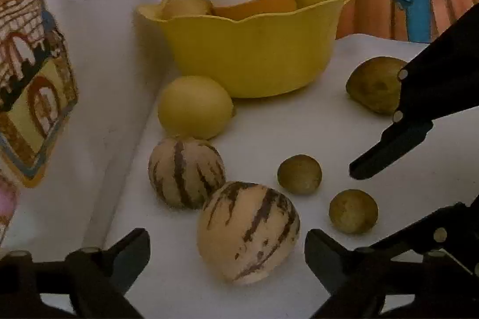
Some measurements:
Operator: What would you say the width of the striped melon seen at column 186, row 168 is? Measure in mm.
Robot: 49 mm.
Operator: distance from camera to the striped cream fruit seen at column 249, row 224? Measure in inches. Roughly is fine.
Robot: 6 in.
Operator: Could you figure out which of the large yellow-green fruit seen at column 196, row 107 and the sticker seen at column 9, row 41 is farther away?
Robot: The large yellow-green fruit.
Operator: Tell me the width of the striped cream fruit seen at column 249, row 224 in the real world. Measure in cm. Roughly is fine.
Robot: 5 cm.
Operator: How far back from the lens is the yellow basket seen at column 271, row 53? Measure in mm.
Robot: 259 mm.
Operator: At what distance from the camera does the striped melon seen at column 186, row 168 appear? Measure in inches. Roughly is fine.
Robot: 8 in.
